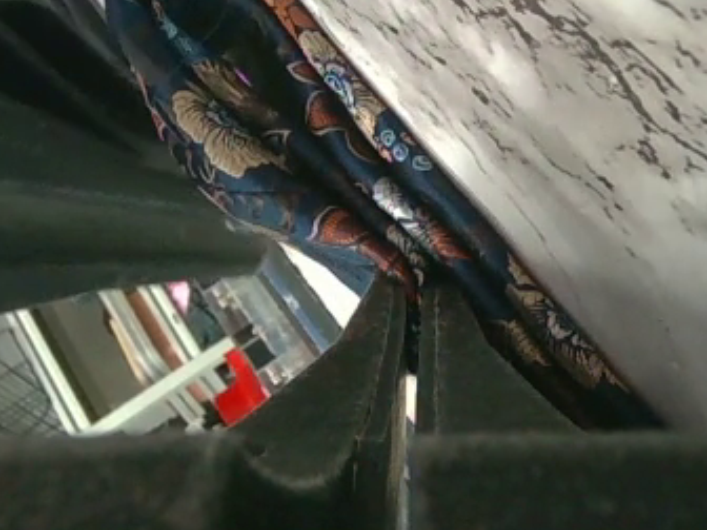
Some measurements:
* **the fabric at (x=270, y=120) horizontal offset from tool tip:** Left: 27 mm.
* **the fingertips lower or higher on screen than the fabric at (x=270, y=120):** Lower.
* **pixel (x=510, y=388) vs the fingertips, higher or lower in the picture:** Lower.
